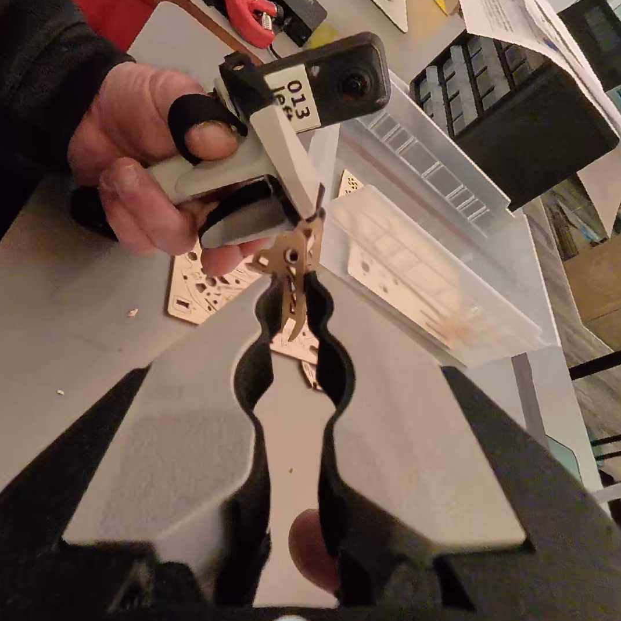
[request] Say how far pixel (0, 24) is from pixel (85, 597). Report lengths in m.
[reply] 0.284 m
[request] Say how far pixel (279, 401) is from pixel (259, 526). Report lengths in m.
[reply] 0.106 m
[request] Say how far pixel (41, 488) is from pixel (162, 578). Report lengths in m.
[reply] 0.025 m
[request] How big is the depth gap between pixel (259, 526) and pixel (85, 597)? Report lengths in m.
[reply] 0.195 m
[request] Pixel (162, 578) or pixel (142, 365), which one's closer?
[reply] pixel (162, 578)
